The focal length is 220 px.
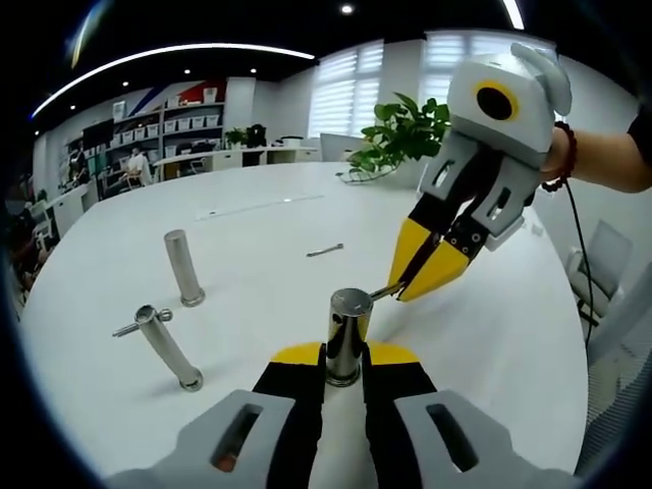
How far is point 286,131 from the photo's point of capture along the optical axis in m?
4.612

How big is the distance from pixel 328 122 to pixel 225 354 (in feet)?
13.936

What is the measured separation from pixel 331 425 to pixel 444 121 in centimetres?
83.9

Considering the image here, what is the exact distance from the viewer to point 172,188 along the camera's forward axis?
0.519 metres

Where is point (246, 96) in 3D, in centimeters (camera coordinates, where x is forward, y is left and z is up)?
(402.0, 230.1, 377.0)

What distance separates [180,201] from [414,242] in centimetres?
52.4

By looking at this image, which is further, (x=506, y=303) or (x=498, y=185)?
(x=506, y=303)

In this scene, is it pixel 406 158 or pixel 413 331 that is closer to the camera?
pixel 413 331

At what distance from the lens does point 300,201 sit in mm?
446

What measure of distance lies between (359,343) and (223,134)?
5535 millimetres

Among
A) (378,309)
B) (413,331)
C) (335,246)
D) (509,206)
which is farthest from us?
(335,246)

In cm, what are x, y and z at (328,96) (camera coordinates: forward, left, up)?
(341.4, 19.2, 292.3)

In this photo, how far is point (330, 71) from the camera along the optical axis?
10.472 ft

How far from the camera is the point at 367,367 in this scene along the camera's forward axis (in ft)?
0.266

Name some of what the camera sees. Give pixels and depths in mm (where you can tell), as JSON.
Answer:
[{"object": "metal pin", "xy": [348, 330], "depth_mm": 95}, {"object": "cotter pin", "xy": [382, 291]}, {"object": "bare pin", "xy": [184, 267], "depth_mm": 143}, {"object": "spare cotter", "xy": [324, 250], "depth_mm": 267}, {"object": "white table", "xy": [256, 218], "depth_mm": 340}, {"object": "fitted pin", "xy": [126, 330]}]

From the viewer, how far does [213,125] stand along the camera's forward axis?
150.04 inches

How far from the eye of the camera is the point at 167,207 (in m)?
0.371

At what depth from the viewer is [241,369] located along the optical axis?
0.116m
